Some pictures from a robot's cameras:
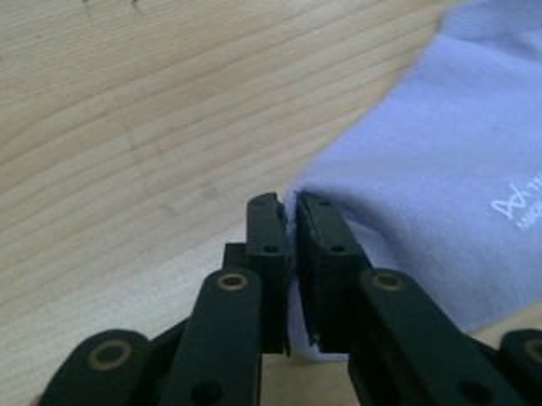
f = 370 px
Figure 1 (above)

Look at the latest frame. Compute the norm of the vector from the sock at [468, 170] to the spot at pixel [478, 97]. Around 37 mm
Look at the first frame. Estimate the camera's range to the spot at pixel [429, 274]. Around 102 mm
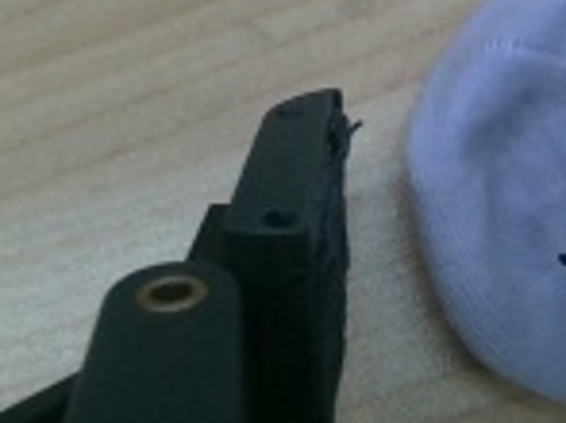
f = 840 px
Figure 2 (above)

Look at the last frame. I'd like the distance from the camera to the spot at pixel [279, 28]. Around 127 mm
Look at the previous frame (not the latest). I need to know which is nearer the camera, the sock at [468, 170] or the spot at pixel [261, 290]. The spot at pixel [261, 290]
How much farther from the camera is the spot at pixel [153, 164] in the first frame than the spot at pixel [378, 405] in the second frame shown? 24 mm
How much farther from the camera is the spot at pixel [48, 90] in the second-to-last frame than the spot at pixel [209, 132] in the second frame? 24 mm
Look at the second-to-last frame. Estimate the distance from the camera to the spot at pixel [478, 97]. Around 133 mm
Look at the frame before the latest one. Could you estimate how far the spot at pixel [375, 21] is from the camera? Around 162 mm
